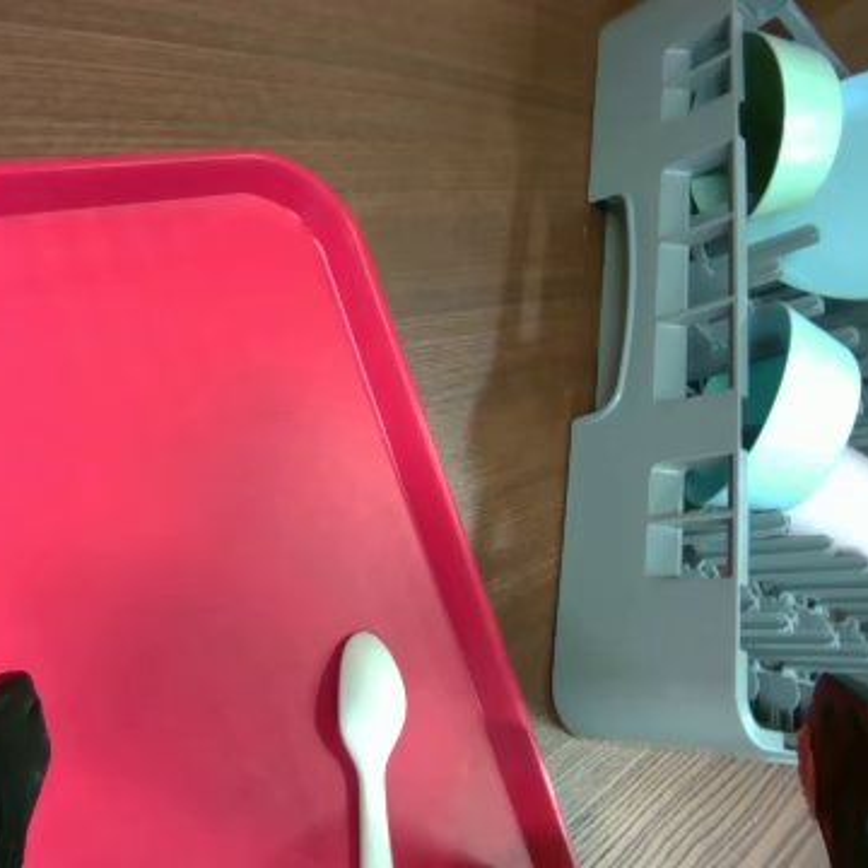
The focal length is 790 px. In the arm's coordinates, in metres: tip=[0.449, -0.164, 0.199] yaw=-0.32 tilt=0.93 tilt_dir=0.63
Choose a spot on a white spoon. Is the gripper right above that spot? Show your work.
White spoon: at (372, 695)
Where the gripper would land: (31, 663)
Error right in the image ≈ 0.130 m
Error up in the image ≈ -0.013 m
Image right, in the arm's axes = (cos(yaw), sin(yaw)) = (cos(-0.32), sin(-0.32)) = (0.949, -0.315)
Image up, in the arm's axes = (-sin(yaw), cos(yaw)) = (0.315, 0.949)
Move = error right × image right + error up × image up = 0.130 × (0.949, -0.315) + (-0.013) × (0.315, 0.949) = (0.119, -0.053) m
Goal = tip + move = (0.449, -0.164) + (0.119, -0.053) = (0.568, -0.217) m
Length of the move = √(0.119² + (-0.053)²) = 0.130 m
Lined up (within 0.02 m)? 0.130 ≥ 0.02, so no
